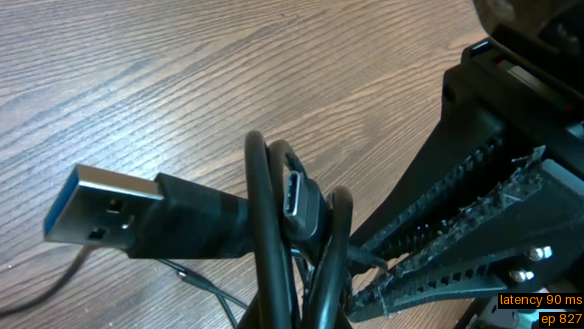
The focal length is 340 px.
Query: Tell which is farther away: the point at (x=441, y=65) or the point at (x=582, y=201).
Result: the point at (x=441, y=65)
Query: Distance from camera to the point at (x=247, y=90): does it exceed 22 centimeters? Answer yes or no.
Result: yes
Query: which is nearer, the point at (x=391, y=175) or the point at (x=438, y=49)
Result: the point at (x=391, y=175)
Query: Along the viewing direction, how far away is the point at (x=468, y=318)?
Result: 48.7 centimeters
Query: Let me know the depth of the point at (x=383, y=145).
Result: 48.8 centimeters
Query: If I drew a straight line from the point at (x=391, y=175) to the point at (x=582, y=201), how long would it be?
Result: 40.1 centimeters
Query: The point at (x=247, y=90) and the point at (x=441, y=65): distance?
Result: 38.4 centimeters
